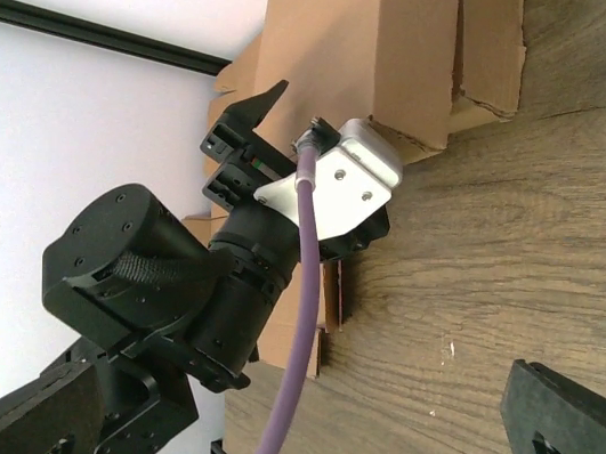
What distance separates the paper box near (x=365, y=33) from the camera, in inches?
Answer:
It's 11.1 inches away.
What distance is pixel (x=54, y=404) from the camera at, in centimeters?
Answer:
About 8.1 centimeters from the camera.
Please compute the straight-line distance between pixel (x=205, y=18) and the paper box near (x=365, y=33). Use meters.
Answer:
The distance is about 0.557 meters.
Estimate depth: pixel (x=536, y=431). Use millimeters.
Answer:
Somewhere near 88 millimeters.
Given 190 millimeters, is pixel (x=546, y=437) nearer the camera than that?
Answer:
Yes
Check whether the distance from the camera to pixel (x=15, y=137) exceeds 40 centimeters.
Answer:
Yes
